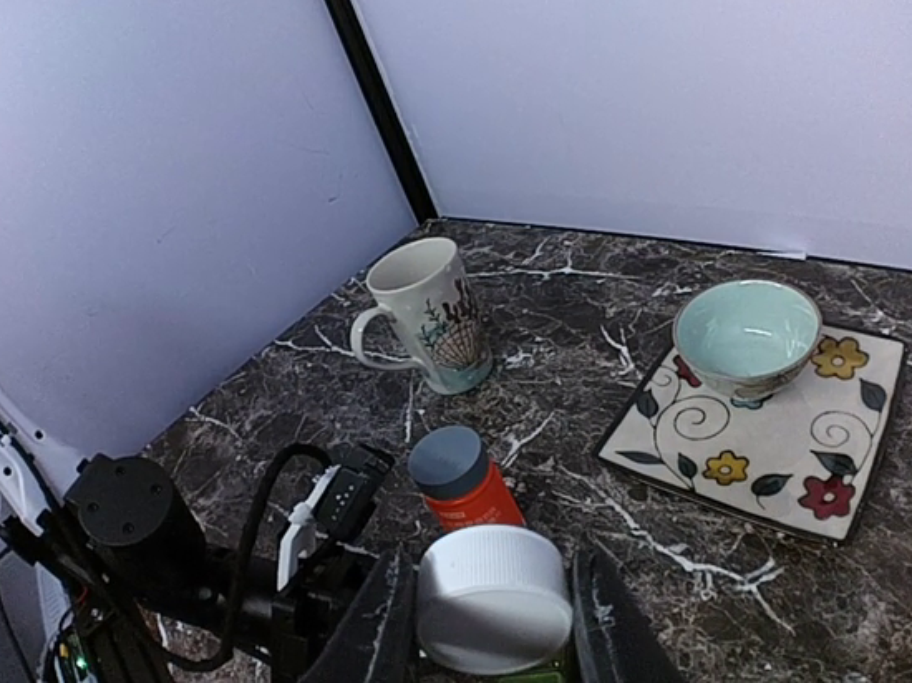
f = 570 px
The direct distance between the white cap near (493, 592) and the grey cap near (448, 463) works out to 27 cm.
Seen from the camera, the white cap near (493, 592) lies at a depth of 8 cm.
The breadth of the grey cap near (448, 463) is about 5 cm.
